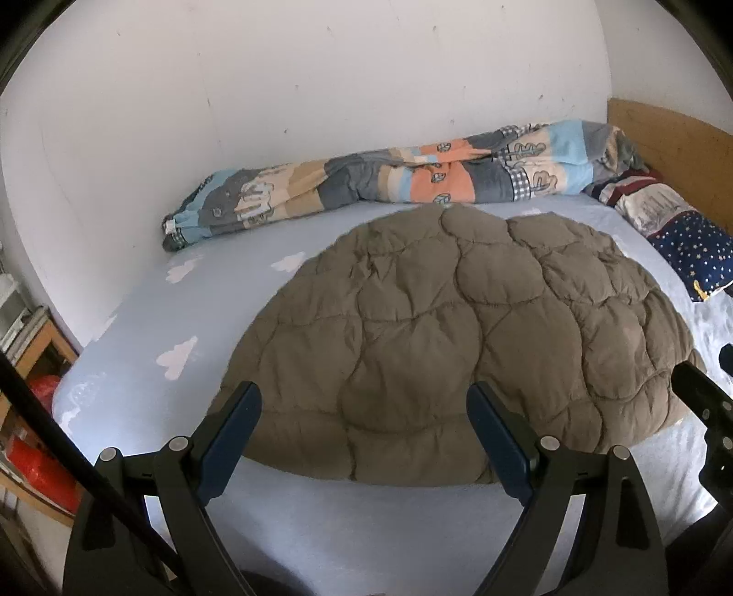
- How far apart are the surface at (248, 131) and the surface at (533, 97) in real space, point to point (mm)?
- About 1286 millimetres, straight-line.
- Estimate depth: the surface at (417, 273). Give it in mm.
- Close to 261 millimetres.
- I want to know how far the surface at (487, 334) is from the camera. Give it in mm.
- Maybe 202 millimetres.
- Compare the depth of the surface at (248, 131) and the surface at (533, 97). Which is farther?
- It's the surface at (248, 131).
